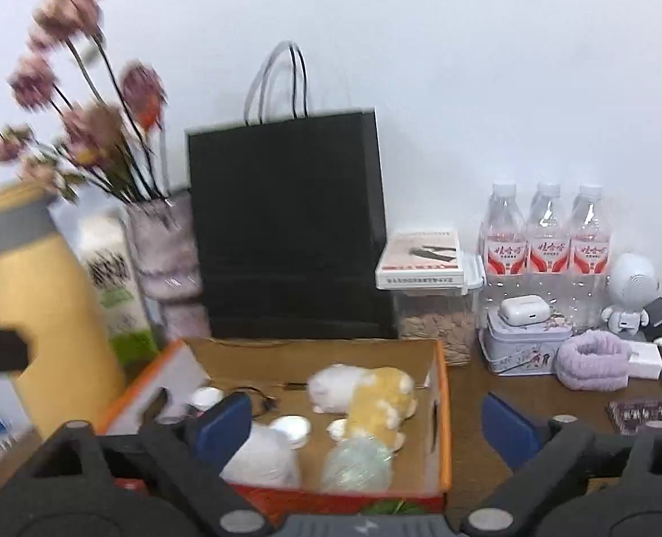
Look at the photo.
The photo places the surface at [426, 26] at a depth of 48.3 cm.
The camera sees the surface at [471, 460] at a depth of 35.7 cm.
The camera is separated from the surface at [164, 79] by 59.5 cm.
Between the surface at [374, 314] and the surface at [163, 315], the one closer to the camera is the surface at [374, 314].
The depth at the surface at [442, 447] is 29.6 cm.
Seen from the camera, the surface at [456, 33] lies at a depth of 47.5 cm.
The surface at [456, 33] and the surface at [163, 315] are 58.3 cm apart.
